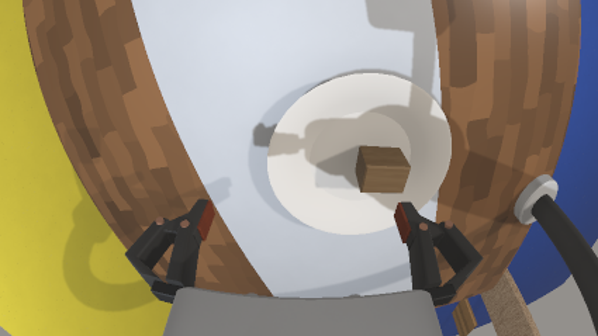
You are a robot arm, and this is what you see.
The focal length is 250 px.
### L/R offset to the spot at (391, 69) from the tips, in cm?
Around 7.9 cm to the right.

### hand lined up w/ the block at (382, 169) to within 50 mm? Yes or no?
no

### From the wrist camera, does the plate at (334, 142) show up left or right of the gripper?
Right.

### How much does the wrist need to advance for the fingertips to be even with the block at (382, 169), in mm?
78 mm along the approach axis.

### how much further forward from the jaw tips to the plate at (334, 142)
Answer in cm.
11.8 cm ahead.

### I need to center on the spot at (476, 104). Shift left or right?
Right, that's it.

